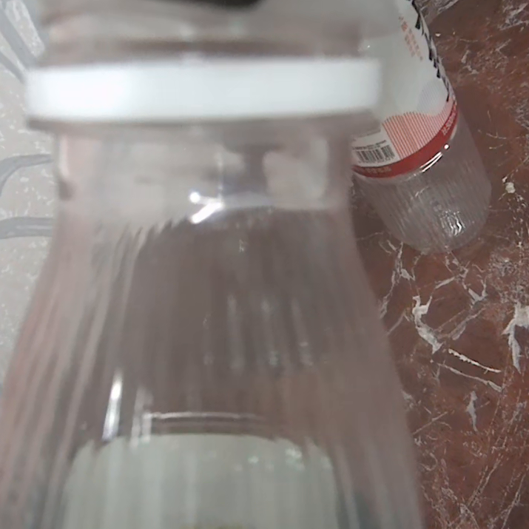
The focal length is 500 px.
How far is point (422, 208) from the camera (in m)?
0.328
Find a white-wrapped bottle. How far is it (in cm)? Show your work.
Location: (422, 177)
Edge pixels: (352, 144), (456, 102)
Apparent size = √((456 − 352)² + (144 − 102)²) = 112 px
Physical size ≈ 6.5 cm
Distance = focal length × physical size ÷ apparent size = 500 × 6.5 ÷ 112 = 29.0 cm
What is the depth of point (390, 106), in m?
0.271
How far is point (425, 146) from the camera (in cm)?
29.0
